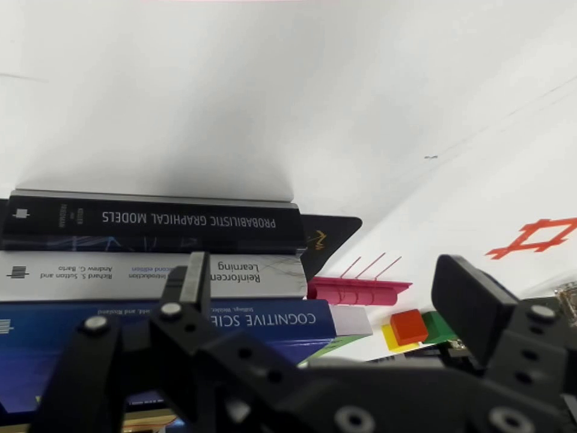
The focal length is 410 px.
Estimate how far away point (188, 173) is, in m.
0.329
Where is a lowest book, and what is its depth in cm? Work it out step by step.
Pixel: (60, 221)
Edges: (5, 219), (302, 224)
Size in pixels = √((302 − 5)² + (224 − 219)²) = 297 px
True size ≈ 23.6 cm
Distance = focal length × true size ÷ size in pixels = 410 × 23.6 ÷ 297 = 32.6 cm
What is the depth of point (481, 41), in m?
0.263
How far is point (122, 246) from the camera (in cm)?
31.4
